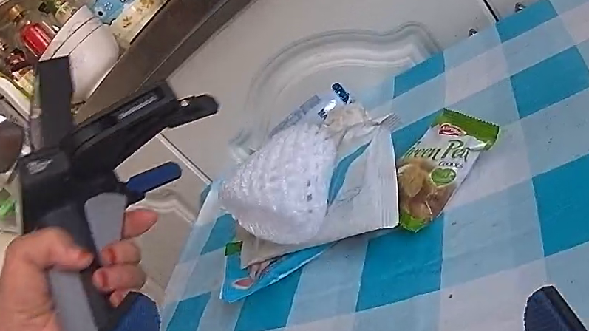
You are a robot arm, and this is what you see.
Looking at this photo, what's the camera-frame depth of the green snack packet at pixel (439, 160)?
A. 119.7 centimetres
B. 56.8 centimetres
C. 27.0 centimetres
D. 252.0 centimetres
C. 27.0 centimetres
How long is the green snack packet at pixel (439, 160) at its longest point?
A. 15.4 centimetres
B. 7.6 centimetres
B. 7.6 centimetres
